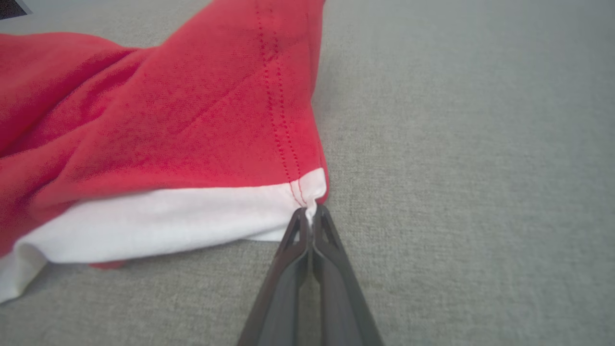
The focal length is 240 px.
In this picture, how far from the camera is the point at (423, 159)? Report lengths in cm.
Somewhere near 11.0 cm.
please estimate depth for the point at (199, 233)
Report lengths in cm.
9.7 cm from the camera.
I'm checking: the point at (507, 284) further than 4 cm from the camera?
Yep
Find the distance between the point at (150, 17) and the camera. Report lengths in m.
Around 0.218 m.
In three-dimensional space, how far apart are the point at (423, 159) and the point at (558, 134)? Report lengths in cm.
7.6 cm
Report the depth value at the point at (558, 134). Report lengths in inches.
The point at (558, 134) sits about 4.5 in away.
